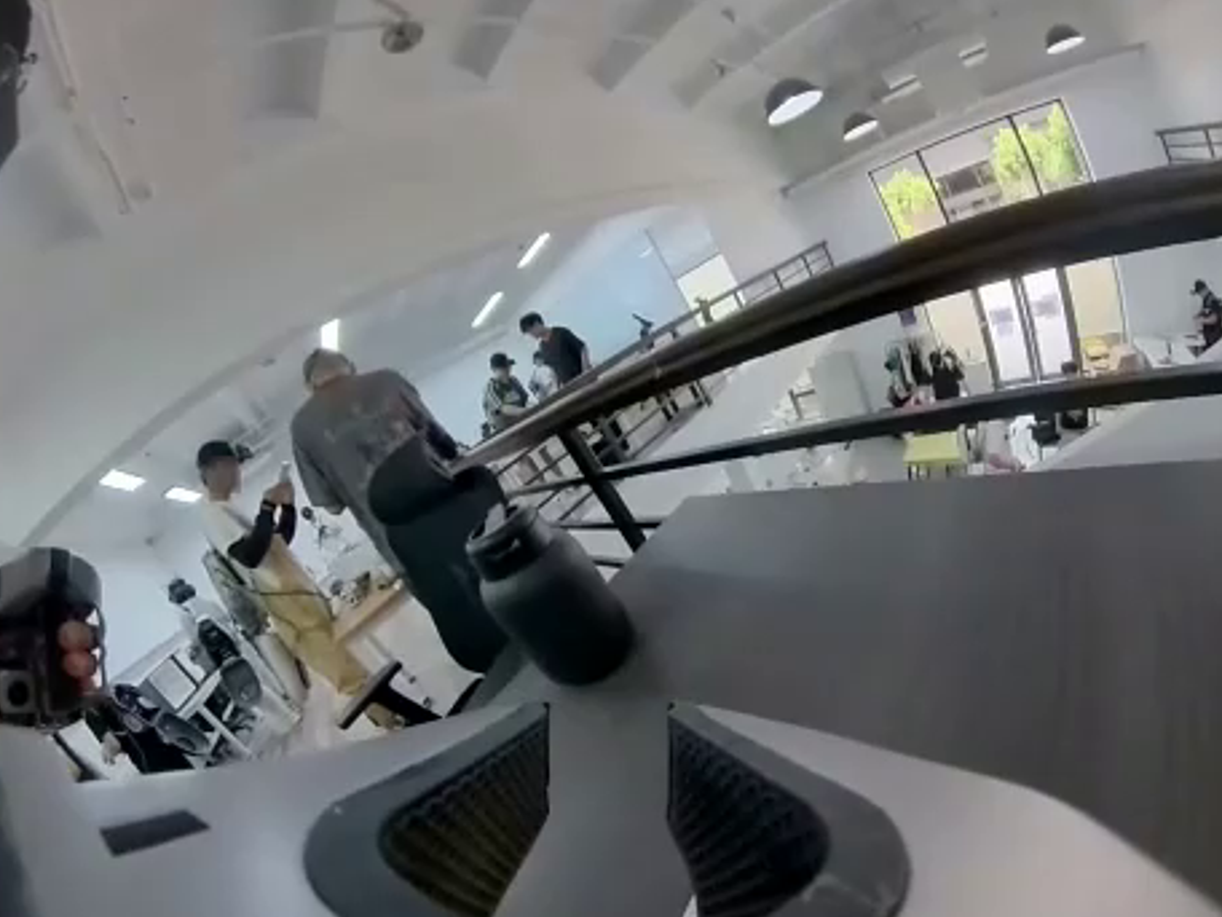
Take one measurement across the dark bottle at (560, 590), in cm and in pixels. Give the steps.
Actual size ≈ 12.4 cm
Endpoints: (507, 633), (594, 565)
Size in the image = √((594 − 507)² + (633 − 565)²) = 110 px
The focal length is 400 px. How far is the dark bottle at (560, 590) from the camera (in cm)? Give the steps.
Depth = focal length × actual size ÷ size in the image = 400 × 12.4 ÷ 110 = 45.1 cm
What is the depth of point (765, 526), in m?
0.500
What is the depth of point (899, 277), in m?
0.339
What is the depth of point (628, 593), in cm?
55.5
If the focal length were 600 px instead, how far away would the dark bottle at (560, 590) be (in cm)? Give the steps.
Depth = focal length × actual size ÷ size in the image = 600 × 12.4 ÷ 110 = 67.6 cm
